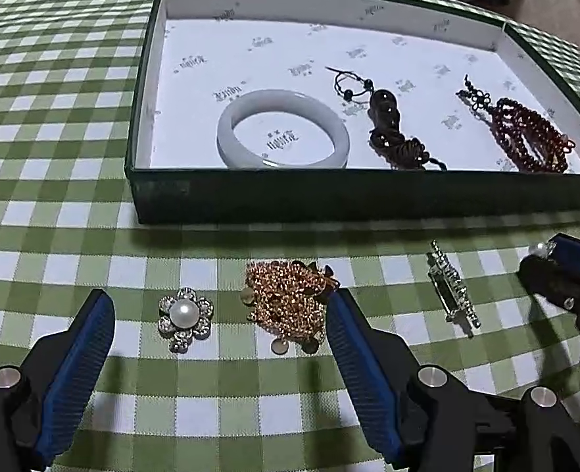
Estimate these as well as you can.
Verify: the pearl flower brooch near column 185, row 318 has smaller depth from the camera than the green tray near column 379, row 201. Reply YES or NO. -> YES.
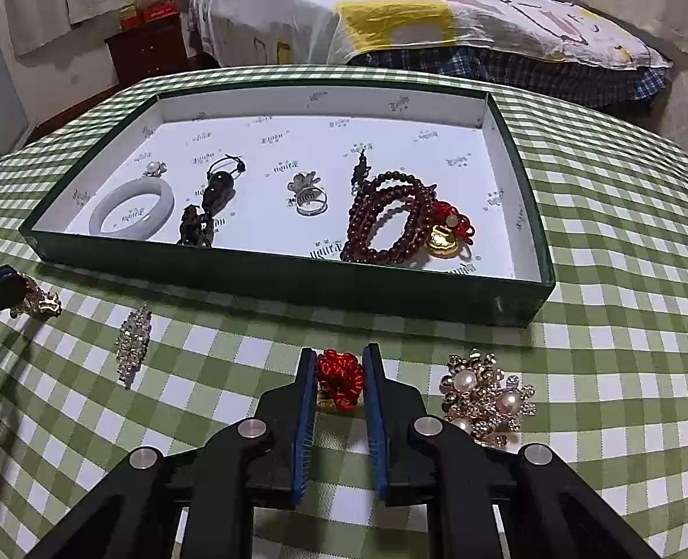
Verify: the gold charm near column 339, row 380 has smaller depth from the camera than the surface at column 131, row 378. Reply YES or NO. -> YES.
